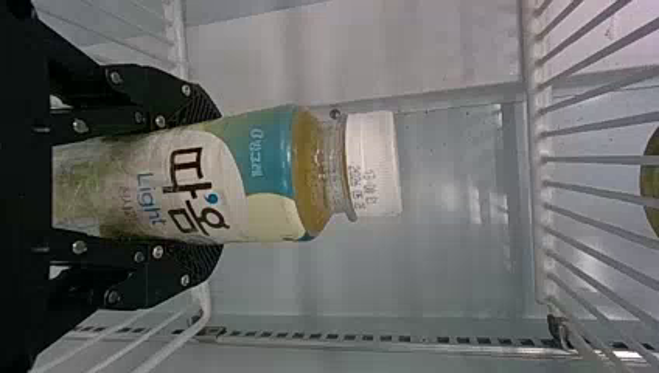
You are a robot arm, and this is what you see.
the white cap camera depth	4.4 inches
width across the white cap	0.6 inches
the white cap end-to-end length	1.4 inches
